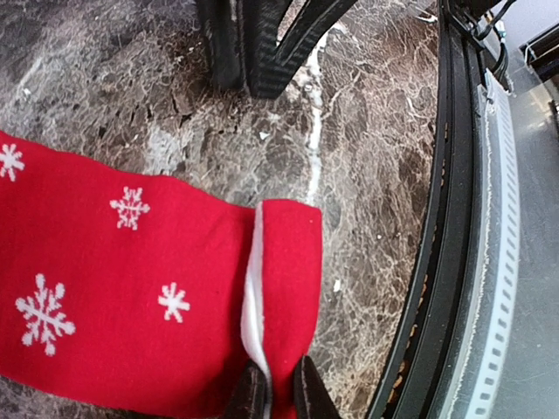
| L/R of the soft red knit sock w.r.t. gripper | left |
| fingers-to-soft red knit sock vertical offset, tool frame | up 0.028 metres |
